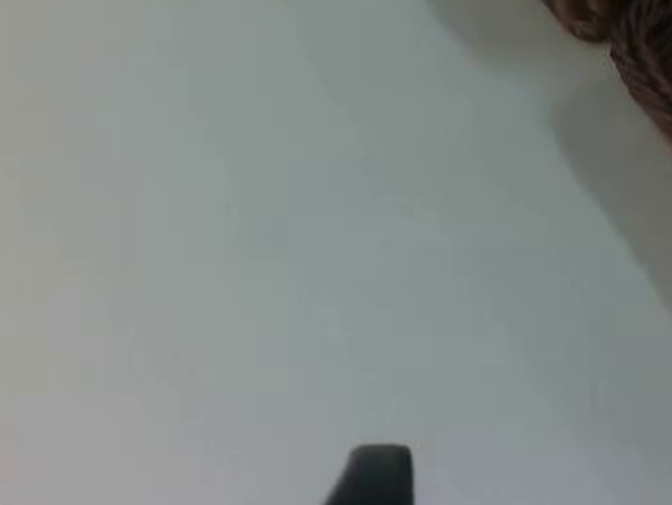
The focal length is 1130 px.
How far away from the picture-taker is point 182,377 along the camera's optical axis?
1.536 feet

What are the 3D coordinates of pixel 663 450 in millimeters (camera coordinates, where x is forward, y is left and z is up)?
(420, -122, -74)

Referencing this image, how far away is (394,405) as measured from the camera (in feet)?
1.465

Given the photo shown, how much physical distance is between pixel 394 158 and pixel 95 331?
0.500 feet

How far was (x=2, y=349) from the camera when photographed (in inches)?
19.23

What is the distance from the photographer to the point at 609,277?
0.471 m

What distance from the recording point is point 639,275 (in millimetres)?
469

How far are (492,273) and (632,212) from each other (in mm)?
69

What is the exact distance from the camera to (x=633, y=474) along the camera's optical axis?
415 mm

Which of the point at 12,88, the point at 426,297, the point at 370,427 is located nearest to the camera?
the point at 370,427

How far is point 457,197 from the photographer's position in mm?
508

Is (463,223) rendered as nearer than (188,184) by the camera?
Yes

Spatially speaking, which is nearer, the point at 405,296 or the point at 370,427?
the point at 370,427

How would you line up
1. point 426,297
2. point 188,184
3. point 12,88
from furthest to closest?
point 12,88, point 188,184, point 426,297

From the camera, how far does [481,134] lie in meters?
0.530

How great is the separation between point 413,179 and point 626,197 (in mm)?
97

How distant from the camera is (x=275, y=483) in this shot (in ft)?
1.422

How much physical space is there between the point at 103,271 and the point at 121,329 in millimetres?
33

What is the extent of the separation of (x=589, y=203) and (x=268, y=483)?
18.5cm

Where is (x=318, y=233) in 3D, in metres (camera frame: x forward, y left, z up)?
(0.506, 0.008, 0.009)

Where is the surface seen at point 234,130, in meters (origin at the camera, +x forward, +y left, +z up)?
(0.552, 0.048, 0.059)

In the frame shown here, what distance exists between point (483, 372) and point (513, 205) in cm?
8.8

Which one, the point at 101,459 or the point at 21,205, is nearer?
the point at 101,459
